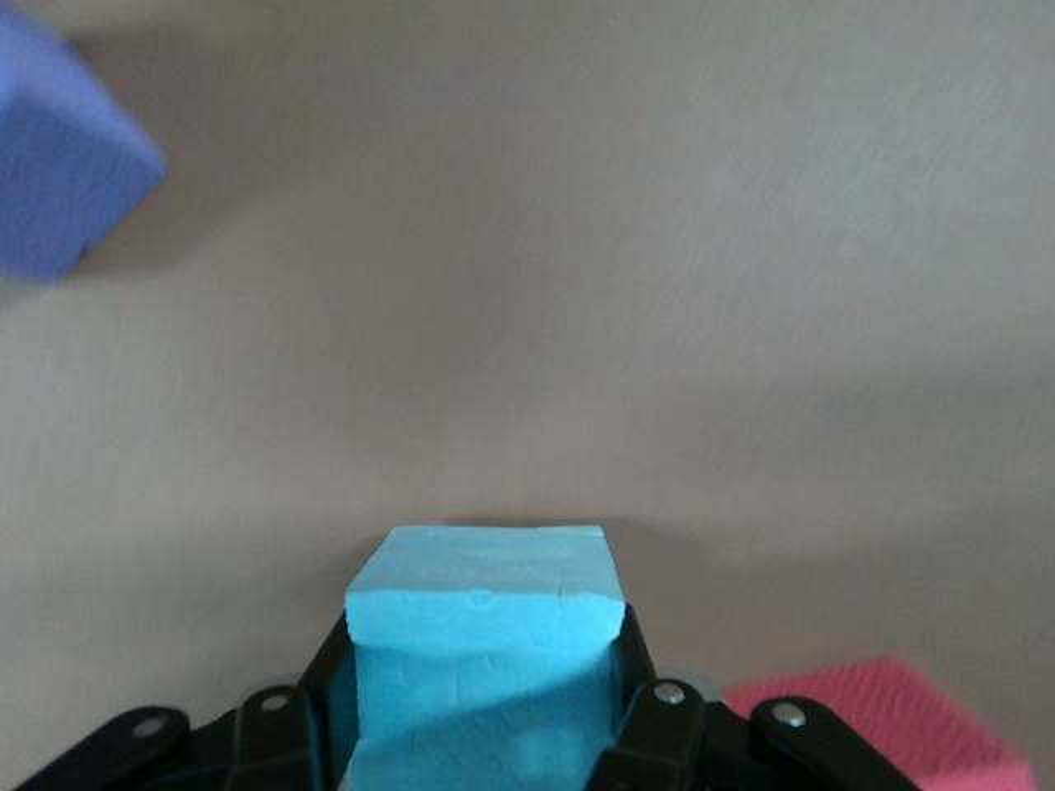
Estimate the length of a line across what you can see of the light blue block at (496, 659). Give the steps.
Physical size ≈ 5.3 cm
Opposite edges: (356, 659), (610, 659)
Size in pixels = 610 - 356 = 254 px
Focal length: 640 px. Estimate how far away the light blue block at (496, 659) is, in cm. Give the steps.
Depth = focal length * physical size / size in pixels = 640 * 5.3 / 254 = 13.4 cm
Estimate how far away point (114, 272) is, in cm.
21.9
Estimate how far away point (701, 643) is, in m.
0.209
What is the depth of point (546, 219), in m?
0.210
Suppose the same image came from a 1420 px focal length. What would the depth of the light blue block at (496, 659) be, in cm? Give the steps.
Depth = focal length * physical size / size in pixels = 1420 * 5.3 / 254 = 29.6 cm
